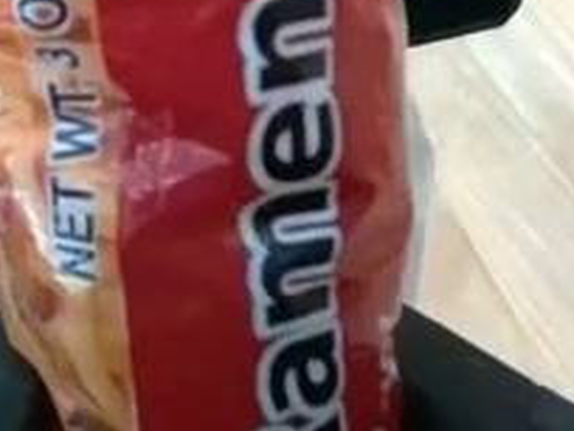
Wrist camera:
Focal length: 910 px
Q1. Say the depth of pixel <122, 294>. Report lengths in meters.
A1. 0.069 meters

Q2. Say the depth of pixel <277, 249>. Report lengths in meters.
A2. 0.070 meters

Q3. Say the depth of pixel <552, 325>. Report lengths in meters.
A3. 0.362 meters

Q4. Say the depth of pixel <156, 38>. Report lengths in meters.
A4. 0.066 meters

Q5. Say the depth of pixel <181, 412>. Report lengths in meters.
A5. 0.071 meters

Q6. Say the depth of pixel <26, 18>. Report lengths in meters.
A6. 0.068 meters

